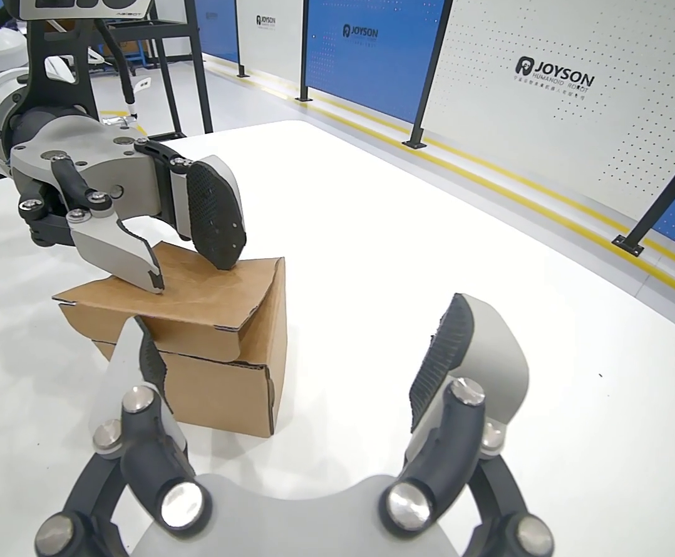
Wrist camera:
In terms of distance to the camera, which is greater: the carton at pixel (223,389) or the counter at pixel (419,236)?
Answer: the counter
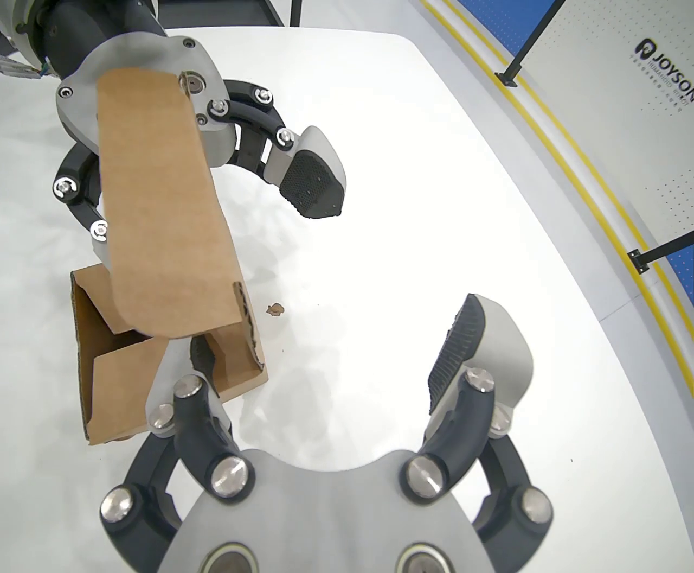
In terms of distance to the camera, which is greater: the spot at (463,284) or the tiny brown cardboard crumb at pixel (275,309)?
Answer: the spot at (463,284)
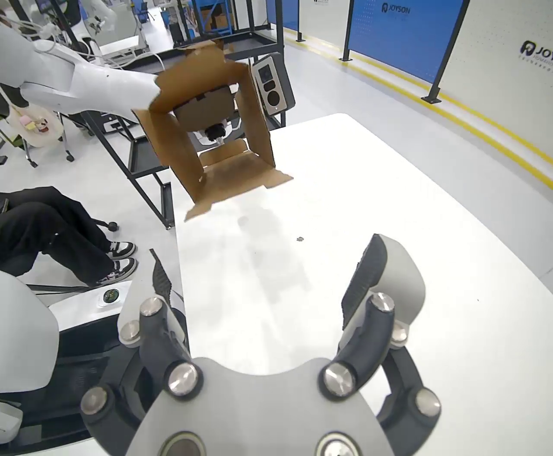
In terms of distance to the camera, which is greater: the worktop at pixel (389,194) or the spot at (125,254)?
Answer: the spot at (125,254)
